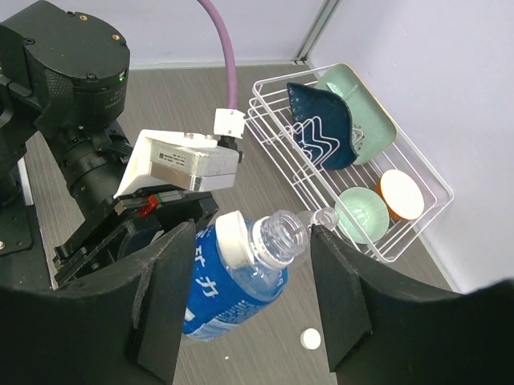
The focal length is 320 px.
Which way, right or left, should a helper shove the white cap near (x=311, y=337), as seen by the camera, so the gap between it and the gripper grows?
right
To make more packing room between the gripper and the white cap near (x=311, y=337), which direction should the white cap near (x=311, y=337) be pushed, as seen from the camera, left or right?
right
